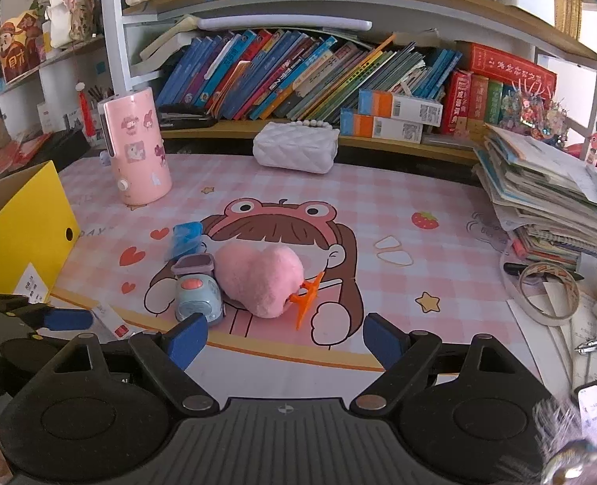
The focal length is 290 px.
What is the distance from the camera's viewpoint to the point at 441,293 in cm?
26.0

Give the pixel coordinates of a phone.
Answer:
[593, 411]

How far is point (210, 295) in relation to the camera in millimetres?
219

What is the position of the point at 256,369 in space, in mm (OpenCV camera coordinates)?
(-30, 95, 203)

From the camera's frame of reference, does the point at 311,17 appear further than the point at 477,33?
No

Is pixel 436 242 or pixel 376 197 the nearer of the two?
pixel 436 242

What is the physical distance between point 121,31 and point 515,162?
2.235 ft

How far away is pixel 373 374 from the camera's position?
0.199 meters

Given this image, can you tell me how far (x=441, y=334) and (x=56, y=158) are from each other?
838 millimetres

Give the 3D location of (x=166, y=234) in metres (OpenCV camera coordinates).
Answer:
(-0.159, -0.010, 0.331)

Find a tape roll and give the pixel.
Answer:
[548,296]

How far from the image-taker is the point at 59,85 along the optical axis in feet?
1.914

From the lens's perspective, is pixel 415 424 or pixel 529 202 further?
pixel 529 202

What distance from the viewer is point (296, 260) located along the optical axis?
218 millimetres

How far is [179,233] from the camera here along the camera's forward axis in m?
0.296

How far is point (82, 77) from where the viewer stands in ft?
2.167

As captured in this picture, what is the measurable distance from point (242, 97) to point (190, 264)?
1.401 ft

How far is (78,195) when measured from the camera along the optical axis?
16.69 inches

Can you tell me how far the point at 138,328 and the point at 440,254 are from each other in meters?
0.317

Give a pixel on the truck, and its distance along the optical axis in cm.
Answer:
[198,296], 21.3 cm
